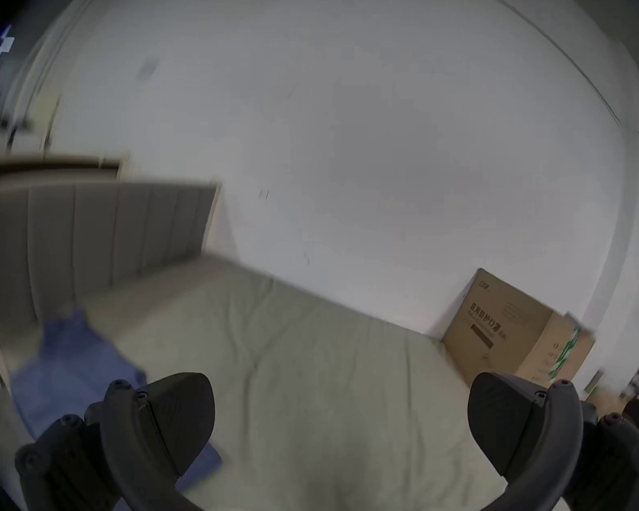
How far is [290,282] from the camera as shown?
1.244m

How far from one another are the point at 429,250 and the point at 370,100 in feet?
2.844

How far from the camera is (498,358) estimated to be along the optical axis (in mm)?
712

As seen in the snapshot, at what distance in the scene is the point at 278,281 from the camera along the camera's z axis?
1250mm

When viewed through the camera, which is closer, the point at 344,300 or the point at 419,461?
the point at 419,461

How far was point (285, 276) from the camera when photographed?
4.070 ft

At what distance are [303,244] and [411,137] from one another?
80.4 centimetres

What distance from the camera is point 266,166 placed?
114.7 centimetres

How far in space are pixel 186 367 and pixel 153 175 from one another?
1.327 metres

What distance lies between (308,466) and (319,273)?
36.82 inches

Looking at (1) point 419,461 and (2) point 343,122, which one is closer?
(1) point 419,461

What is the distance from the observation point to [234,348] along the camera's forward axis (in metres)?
0.672

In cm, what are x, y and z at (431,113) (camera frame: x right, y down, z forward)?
(58.4, -78.1, 99.2)

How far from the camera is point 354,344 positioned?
0.931 m

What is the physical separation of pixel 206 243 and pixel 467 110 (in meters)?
1.691

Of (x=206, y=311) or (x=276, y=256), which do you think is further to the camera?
(x=276, y=256)

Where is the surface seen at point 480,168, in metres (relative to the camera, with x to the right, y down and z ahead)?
(0.876, -0.502, 1.011)

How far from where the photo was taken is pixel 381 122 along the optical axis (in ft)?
3.409

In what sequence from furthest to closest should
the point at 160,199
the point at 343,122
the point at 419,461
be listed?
the point at 343,122
the point at 160,199
the point at 419,461

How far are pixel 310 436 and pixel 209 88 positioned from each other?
1.743m

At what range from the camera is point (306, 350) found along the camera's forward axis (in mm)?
785

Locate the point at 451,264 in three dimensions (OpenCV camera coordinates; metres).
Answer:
(0.725, 0.044, 1.129)

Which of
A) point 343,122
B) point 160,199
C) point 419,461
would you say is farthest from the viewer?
point 343,122
